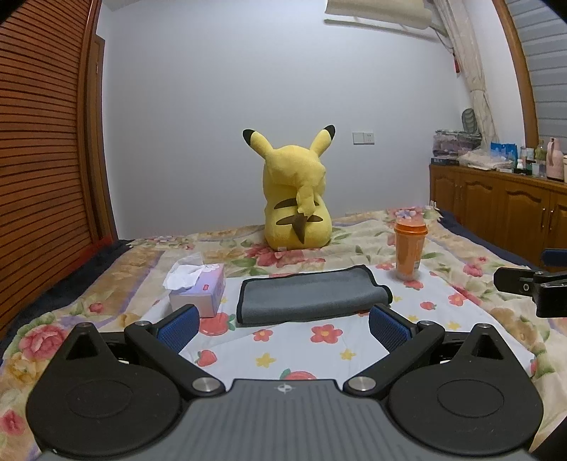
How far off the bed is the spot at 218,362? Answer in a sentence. Its height is 0.0 cm.
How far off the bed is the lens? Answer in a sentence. It's 27.6 cm up.
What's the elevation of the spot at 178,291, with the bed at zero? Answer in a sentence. It's 6.1 cm up.
